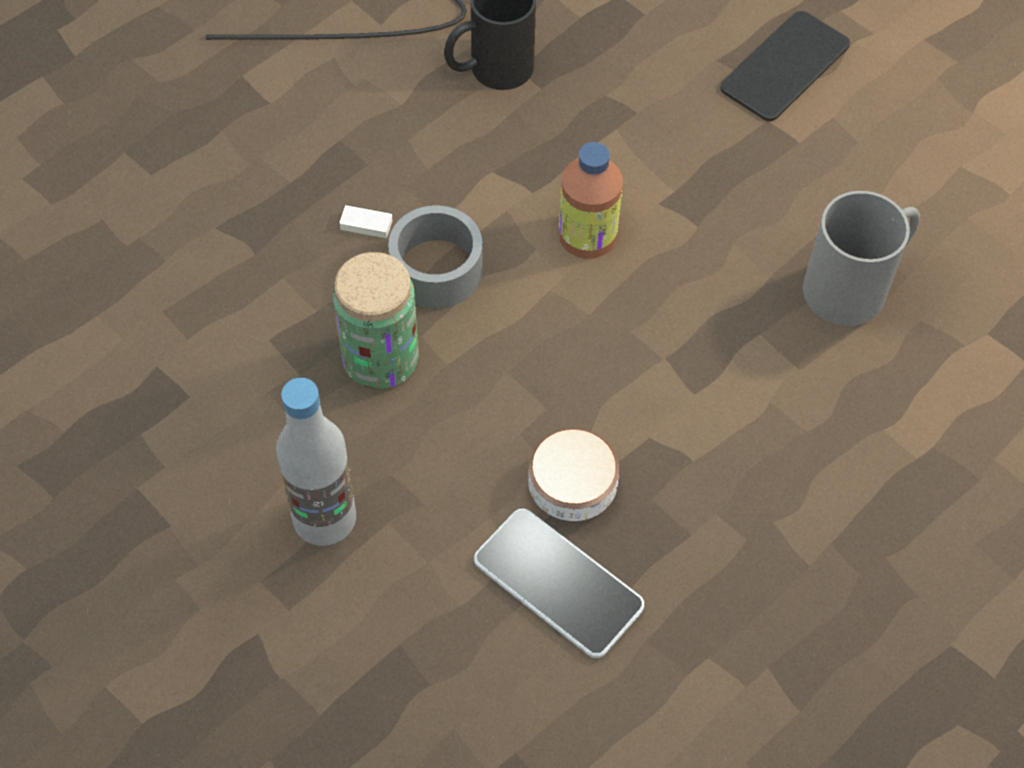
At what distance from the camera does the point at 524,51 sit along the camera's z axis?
1.800 m

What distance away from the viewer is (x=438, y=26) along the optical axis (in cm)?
188.0

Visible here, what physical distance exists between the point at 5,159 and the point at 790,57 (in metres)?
0.863

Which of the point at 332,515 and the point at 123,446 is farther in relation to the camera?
the point at 123,446

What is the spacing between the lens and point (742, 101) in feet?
5.991

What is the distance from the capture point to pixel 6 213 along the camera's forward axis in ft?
5.740

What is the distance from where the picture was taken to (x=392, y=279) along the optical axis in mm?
1548

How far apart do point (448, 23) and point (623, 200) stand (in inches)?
12.10

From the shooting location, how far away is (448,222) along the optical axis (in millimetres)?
1707

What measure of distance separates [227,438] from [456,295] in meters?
0.270

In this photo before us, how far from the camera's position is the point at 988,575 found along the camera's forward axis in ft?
5.086

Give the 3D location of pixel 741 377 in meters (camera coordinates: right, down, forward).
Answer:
(0.228, -0.006, 1.656)

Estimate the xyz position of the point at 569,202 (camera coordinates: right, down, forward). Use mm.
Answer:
(57, -180, 1661)

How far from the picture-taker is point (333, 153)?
1.794m

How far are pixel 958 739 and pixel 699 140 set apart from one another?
2.278 ft

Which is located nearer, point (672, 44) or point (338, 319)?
point (338, 319)

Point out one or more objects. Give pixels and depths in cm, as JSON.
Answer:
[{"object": "block", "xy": [366, 221], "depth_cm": 173.4}, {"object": "phone", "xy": [785, 65], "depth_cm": 185.2}]
